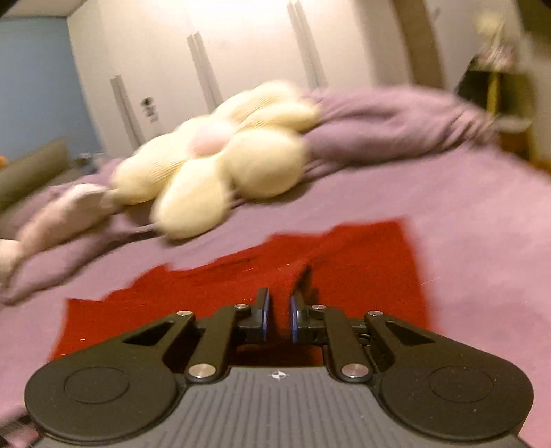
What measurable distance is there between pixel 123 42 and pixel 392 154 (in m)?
2.373

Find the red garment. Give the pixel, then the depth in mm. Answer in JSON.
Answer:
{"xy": [362, 263], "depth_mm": 236}

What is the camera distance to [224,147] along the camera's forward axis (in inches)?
22.21

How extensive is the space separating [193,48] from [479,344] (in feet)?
7.322

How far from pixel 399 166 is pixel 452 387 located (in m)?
0.490

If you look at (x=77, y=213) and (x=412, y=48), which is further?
(x=412, y=48)

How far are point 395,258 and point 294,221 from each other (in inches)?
8.16

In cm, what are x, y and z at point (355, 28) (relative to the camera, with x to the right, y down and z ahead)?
(59.2, -146.4, 145.9)

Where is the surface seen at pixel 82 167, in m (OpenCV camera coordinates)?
(-1.633, -0.492, 1.720)

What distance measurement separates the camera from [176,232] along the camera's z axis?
0.475m

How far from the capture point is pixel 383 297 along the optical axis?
0.646ft

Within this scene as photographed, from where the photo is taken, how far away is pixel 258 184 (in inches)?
19.16

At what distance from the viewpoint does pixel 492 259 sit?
203mm

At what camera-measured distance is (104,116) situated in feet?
6.240

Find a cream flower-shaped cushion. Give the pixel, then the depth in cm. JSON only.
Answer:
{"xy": [223, 165], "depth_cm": 52.7}

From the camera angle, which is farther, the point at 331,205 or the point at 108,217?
the point at 108,217

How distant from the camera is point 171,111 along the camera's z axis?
6.204 ft

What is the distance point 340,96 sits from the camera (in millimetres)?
602
